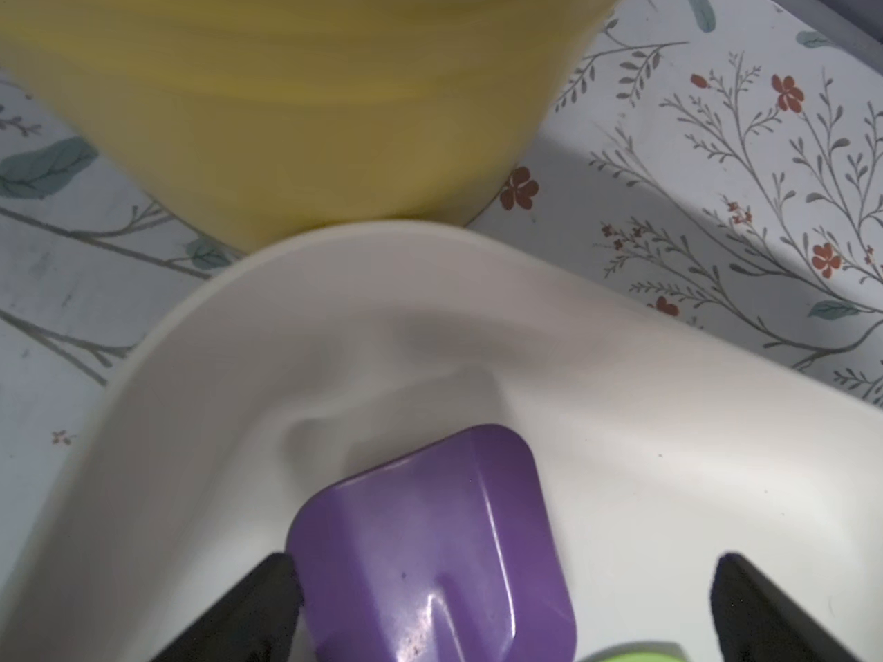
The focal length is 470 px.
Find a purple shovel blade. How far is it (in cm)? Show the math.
Location: (441, 622)
Edge pixels: (308, 628), (559, 563)
Size in the image = √((559 − 308)² + (628 − 563)²) = 259 px
Actual size ≈ 7.4 cm
Depth = focal length × actual size / size in the image = 470 × 7.4 / 259 = 13.4 cm
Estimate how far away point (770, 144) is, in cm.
21.4
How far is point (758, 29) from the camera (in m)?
0.22
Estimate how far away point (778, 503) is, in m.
0.18
